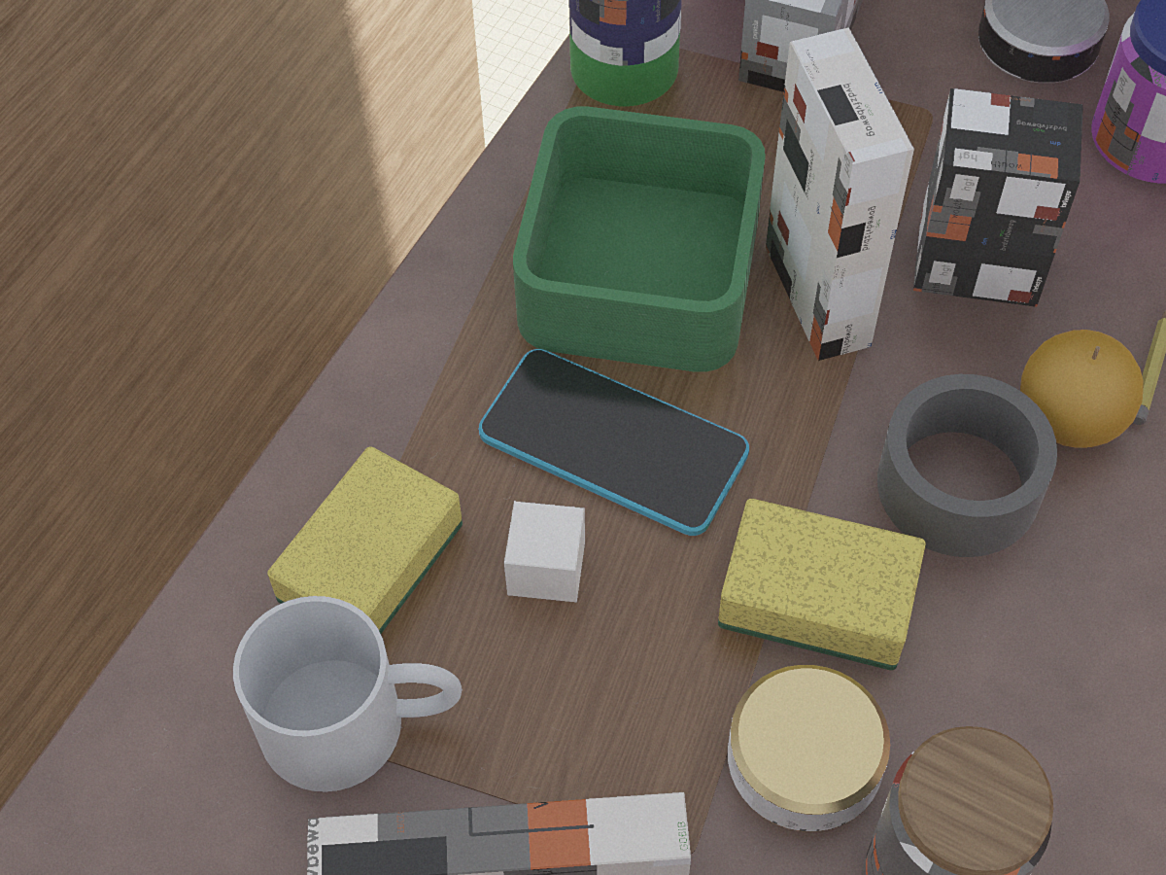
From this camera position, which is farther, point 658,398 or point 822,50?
point 658,398

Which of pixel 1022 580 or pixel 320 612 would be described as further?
pixel 1022 580

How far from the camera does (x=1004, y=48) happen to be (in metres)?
1.221

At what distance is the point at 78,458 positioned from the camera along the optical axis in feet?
4.967

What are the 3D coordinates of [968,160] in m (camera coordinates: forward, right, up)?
(1.037, 0.225, 0.162)

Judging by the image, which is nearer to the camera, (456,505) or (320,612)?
(320,612)

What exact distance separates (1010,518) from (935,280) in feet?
0.626

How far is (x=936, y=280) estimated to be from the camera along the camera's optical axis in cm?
112.8

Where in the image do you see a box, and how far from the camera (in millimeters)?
(836, 192), 992 millimeters

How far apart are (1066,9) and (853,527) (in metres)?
0.448

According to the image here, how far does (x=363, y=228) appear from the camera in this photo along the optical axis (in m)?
1.847

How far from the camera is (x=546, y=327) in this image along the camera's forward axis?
1.097 m

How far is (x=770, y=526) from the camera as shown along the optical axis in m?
1.006

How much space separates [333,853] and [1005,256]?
541 mm

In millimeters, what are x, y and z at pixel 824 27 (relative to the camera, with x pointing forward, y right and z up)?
(1168, 159, 270)

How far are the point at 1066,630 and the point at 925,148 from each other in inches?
14.34

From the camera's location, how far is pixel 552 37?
89.18 inches

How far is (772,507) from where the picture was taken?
101.2cm

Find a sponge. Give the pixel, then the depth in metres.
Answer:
(370,539), 1.009 metres
